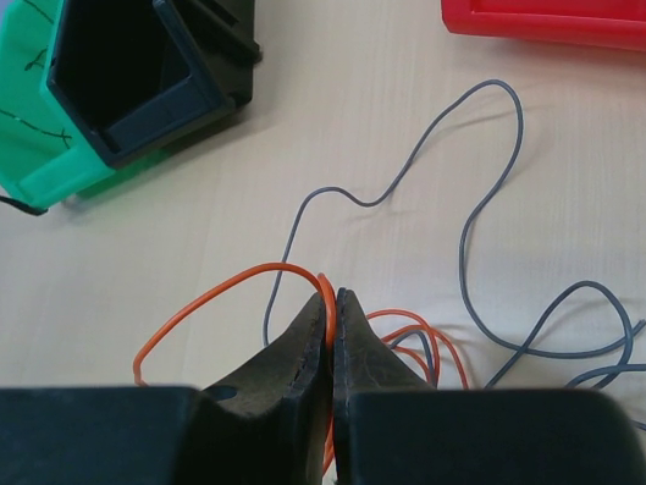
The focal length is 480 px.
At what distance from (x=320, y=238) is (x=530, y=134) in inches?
4.38

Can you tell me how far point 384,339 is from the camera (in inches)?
8.31

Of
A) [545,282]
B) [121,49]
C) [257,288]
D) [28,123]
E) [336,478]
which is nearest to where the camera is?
[336,478]

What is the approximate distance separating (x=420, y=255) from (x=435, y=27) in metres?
0.120

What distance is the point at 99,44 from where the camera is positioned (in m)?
0.369

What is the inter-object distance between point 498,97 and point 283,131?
0.425ft

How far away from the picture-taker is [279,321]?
9.89 inches

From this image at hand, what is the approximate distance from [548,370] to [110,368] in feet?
0.922

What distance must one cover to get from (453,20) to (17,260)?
457mm

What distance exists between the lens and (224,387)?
0.077m

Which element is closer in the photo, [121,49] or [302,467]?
[302,467]

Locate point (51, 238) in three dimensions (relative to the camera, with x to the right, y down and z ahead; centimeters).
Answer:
(-24.2, -0.3, 44.3)

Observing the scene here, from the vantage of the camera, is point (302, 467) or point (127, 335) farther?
point (127, 335)

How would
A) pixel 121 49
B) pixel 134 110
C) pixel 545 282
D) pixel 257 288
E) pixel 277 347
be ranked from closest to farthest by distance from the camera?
1. pixel 277 347
2. pixel 545 282
3. pixel 257 288
4. pixel 134 110
5. pixel 121 49

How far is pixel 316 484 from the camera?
8.2 centimetres

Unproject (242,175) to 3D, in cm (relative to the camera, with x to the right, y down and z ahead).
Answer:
(-4.9, -4.1, 30.2)

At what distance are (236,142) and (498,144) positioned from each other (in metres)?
0.175

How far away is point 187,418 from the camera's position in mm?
34

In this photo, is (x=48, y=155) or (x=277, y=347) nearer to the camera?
(x=277, y=347)

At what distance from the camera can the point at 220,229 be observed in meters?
0.301

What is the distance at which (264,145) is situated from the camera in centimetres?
29.7

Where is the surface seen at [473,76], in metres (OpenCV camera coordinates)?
(0.070, -0.077, 0.219)

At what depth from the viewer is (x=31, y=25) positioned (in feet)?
1.437
